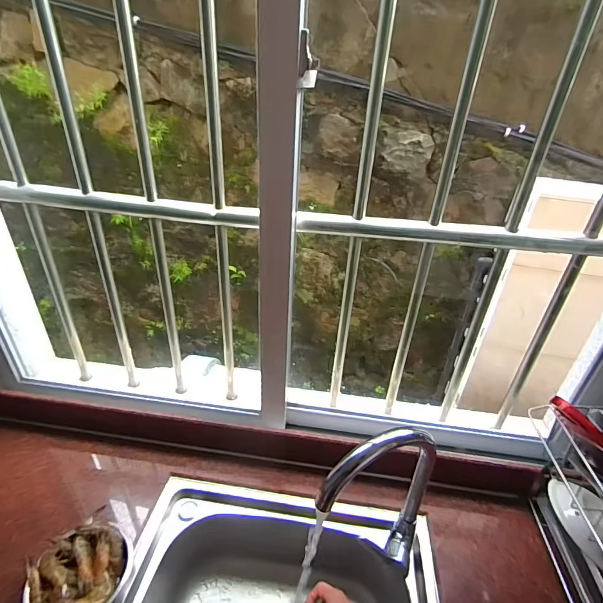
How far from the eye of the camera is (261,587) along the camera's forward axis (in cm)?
72.7

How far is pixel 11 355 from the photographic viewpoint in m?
0.82

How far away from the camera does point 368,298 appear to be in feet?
6.42

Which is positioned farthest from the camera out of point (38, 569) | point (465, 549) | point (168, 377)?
point (168, 377)

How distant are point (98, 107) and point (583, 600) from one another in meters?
2.25

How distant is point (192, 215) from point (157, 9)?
1461 mm

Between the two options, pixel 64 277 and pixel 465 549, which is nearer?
pixel 465 549

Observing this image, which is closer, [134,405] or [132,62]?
[132,62]

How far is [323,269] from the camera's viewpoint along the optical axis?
73.85 inches

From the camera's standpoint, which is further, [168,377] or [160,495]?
[168,377]

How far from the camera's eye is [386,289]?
6.216 ft

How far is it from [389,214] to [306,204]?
1.327ft

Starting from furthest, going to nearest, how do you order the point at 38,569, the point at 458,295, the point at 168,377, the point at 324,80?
the point at 458,295 → the point at 324,80 → the point at 168,377 → the point at 38,569

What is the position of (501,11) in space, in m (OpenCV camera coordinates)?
(0.761, -1.101, 1.381)

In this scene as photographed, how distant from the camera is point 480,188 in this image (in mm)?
1622

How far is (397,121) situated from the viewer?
1559 mm

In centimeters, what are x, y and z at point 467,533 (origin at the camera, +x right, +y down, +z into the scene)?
(30.1, 42.0, 65.8)

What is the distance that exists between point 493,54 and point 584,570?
5.613 feet

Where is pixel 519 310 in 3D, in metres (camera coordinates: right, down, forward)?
(0.937, 0.037, 1.561)

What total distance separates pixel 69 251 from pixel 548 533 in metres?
2.38

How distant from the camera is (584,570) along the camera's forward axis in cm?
56.2

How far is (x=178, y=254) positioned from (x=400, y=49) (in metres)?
1.42

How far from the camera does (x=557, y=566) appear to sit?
0.60 m
